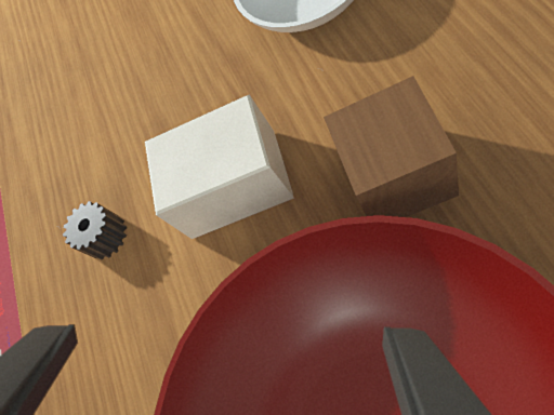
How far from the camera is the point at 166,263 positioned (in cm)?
30.1

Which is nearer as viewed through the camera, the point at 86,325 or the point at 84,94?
the point at 86,325

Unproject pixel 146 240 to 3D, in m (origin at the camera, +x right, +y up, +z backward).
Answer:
(-0.080, -0.020, -0.312)

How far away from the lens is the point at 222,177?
0.259 meters

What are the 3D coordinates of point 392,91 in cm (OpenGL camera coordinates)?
(5.4, 5.5, -23.8)

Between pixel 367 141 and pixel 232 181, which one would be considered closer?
pixel 367 141

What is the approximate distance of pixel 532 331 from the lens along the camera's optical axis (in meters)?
0.198

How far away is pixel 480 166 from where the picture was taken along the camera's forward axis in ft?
0.846

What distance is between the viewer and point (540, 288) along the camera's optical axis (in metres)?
0.187

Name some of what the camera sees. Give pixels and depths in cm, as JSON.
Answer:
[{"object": "block", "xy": [216, 169], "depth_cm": 26.2}, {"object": "cube", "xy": [395, 151], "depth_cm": 22.6}, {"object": "gear", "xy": [94, 230], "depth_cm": 30.0}]

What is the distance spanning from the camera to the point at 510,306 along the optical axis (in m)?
0.203

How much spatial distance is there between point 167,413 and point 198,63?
0.768 feet

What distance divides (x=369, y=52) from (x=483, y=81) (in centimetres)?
7.0

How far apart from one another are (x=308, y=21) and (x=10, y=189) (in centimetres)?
24.7

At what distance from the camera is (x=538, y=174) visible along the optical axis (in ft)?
0.809

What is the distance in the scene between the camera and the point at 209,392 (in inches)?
9.19

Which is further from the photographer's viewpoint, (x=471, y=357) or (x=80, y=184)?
(x=80, y=184)

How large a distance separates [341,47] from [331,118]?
9.4cm
